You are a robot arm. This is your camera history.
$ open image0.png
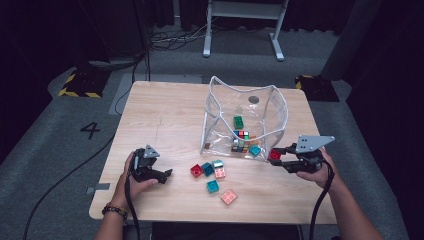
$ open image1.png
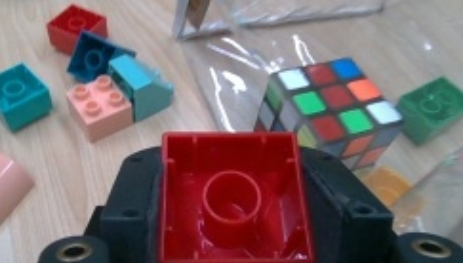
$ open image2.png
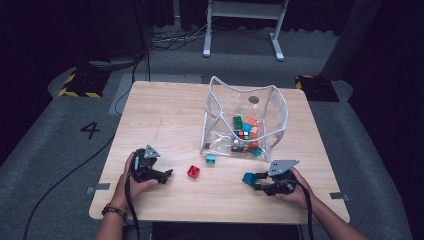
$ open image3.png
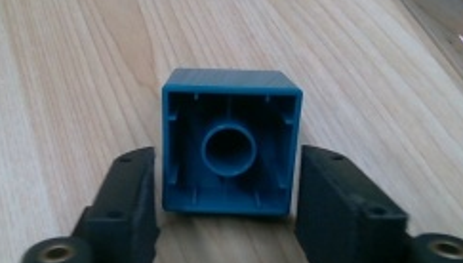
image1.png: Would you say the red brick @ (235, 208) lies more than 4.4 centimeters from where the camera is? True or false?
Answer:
True.
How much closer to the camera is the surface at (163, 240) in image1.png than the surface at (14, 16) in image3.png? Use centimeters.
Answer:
5.9 centimeters.
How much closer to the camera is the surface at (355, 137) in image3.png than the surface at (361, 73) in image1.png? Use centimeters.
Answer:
12.7 centimeters.
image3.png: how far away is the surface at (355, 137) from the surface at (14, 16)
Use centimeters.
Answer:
Roughly 12.3 centimeters.
